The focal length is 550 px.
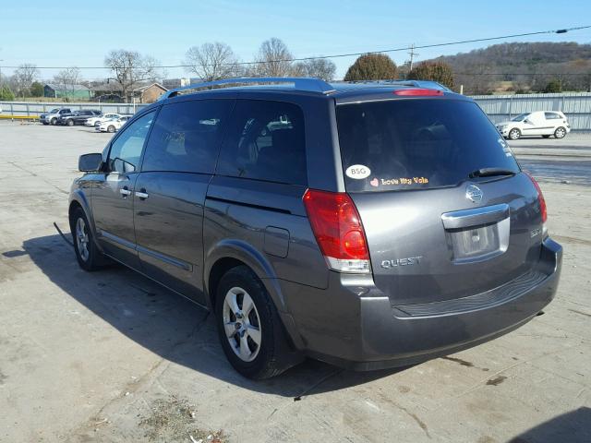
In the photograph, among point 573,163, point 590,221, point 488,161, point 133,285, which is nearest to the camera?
point 488,161

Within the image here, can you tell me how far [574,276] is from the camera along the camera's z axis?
5.62m

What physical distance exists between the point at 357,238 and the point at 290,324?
0.70 m

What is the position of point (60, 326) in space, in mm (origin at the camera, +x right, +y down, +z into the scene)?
(-2016, 899, 4684)

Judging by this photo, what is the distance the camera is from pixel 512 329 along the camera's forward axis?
345cm

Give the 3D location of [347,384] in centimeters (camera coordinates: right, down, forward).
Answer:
(34, 108, 360)

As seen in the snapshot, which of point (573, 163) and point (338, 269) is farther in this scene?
point (573, 163)

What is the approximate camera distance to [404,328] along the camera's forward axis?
9.61ft

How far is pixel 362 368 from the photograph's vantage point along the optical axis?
3053mm

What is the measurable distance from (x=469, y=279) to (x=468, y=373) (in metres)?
0.88

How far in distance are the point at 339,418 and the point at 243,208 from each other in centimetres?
141

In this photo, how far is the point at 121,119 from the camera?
44.6 m

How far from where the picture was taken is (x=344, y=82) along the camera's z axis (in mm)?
3887

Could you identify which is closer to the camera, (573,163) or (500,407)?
(500,407)

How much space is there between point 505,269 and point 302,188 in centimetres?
138

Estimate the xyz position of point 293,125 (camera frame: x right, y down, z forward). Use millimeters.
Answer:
(-14, -598, 3383)

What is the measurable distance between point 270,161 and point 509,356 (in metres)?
2.22

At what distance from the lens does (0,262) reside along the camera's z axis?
6.71m

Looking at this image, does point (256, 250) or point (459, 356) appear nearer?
point (256, 250)

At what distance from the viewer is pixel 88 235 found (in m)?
6.09

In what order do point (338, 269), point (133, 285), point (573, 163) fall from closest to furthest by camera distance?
point (338, 269) < point (133, 285) < point (573, 163)

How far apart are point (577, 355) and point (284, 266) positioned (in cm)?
232

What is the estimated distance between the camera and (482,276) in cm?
325
